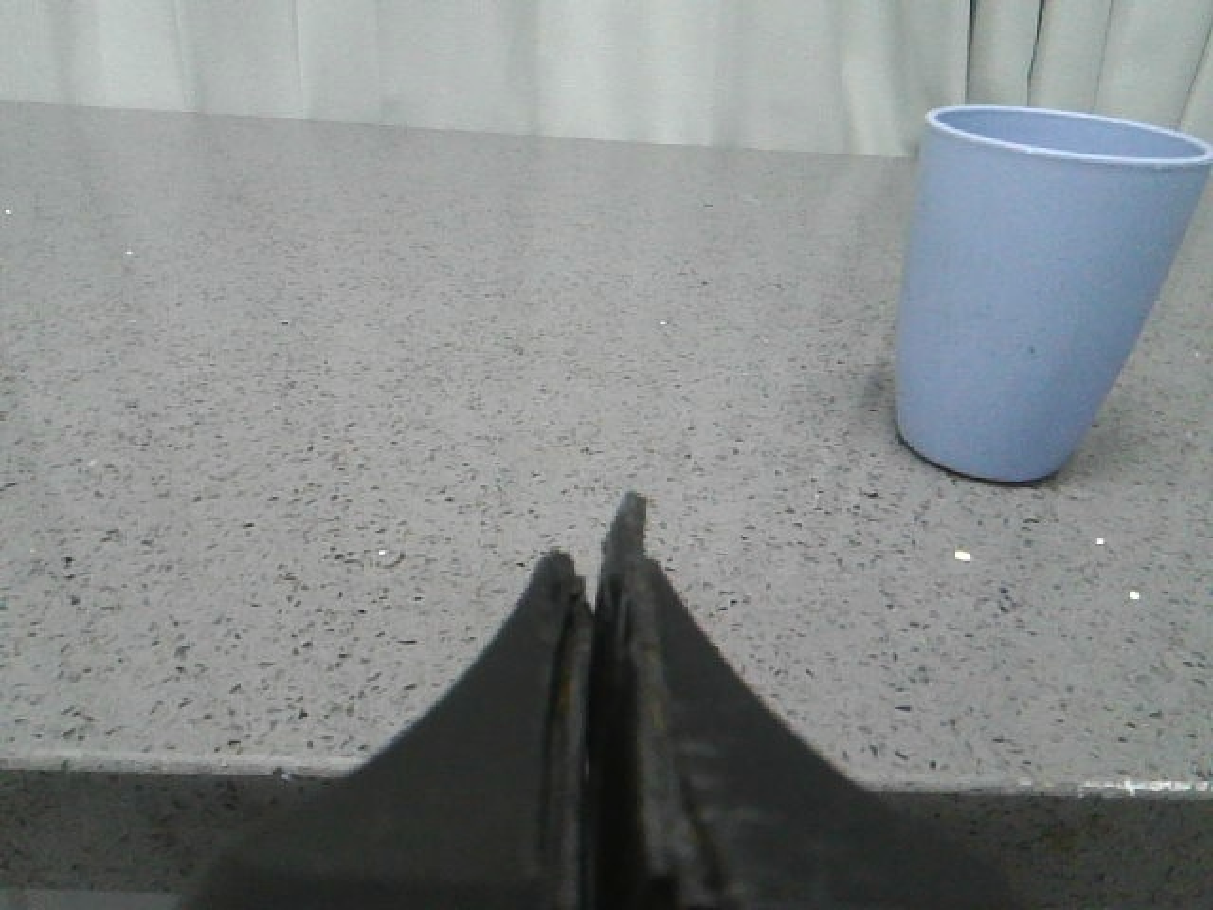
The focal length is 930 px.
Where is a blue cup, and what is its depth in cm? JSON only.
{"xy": [1033, 289], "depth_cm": 26.1}
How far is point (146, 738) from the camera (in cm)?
18.8
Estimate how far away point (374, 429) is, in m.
0.306
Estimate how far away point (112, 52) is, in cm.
72.2
